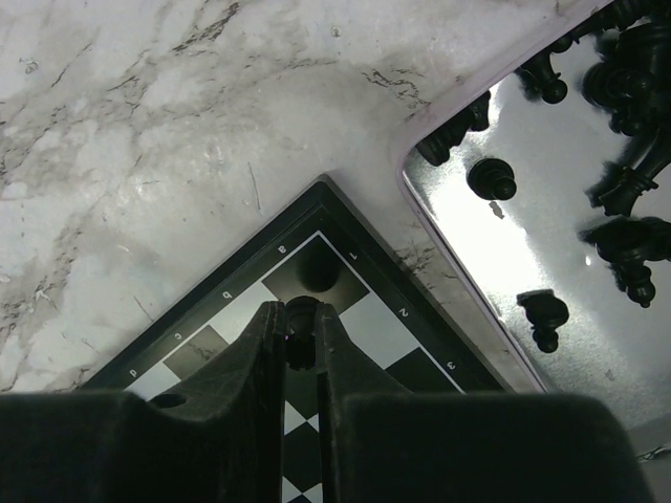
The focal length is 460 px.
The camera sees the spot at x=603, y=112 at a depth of 0.169 m.
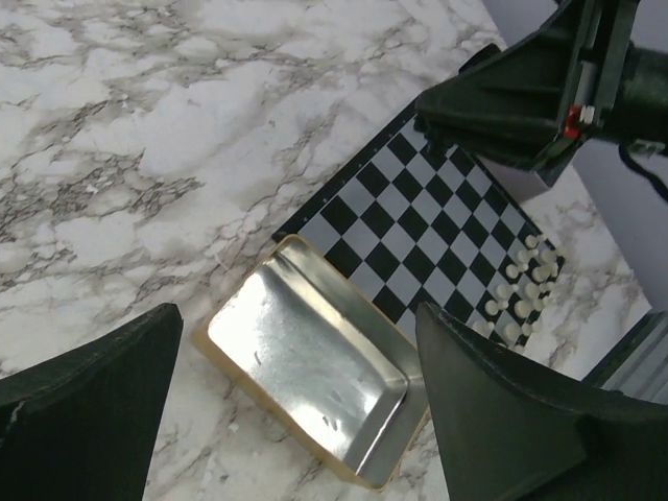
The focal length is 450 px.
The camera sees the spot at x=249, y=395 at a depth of 0.360 m.
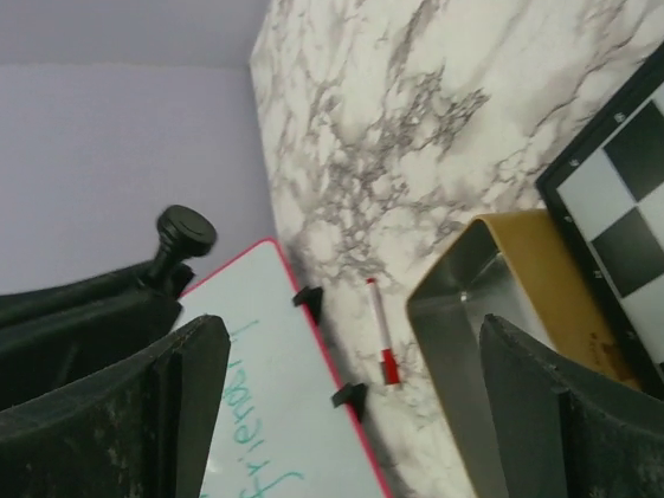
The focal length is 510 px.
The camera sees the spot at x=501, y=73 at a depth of 0.309 m.
